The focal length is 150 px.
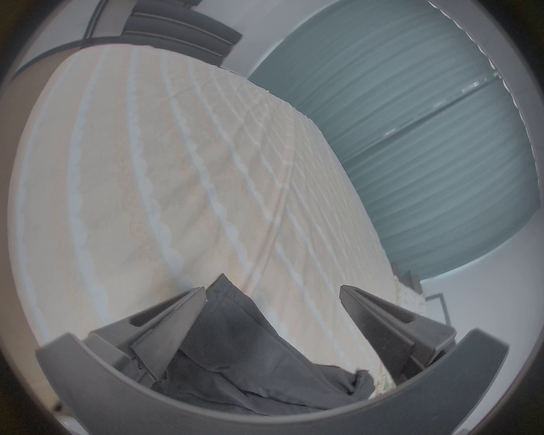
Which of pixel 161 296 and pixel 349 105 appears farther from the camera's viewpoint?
pixel 349 105

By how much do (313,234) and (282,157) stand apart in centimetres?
20.7

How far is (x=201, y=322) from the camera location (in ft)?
0.322

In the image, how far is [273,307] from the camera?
0.177m

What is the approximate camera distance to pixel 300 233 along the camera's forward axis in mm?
283

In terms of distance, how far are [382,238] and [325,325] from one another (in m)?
1.552

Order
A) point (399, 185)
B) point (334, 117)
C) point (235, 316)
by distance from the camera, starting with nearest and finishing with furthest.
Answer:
point (235, 316) < point (399, 185) < point (334, 117)

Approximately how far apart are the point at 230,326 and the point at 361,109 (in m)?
1.703

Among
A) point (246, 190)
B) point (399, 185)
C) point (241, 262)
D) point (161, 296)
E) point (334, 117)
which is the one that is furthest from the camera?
point (334, 117)

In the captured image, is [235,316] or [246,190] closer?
[235,316]

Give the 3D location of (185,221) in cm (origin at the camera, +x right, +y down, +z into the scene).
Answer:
(-9.4, 0.5, 14.7)

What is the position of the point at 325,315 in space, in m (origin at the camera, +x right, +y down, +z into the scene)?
(0.102, 0.187, 0.240)

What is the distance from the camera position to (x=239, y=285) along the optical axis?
160mm

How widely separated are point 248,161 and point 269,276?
0.201 m

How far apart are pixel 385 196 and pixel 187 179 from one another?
159.6 cm

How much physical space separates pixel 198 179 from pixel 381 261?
1.096 metres

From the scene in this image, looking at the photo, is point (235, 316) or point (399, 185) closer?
point (235, 316)

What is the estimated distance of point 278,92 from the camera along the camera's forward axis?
1.412 m

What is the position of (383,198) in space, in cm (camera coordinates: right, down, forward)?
(109.1, -18.5, 121.6)

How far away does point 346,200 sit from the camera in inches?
26.26

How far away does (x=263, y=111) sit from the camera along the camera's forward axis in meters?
0.420

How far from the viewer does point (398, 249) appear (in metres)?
1.270

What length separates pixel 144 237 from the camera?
11.2cm
